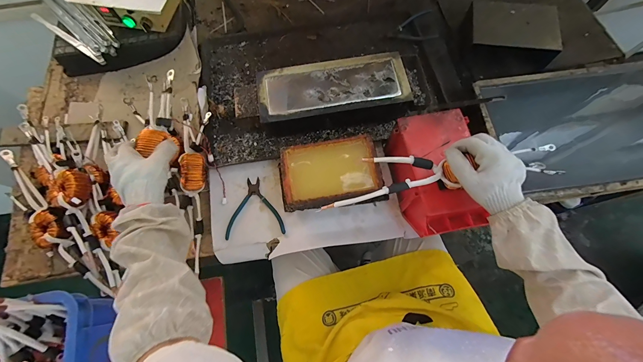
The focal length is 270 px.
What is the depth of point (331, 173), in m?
0.56
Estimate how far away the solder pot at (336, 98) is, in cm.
65.5
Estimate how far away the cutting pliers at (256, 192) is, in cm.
61.0
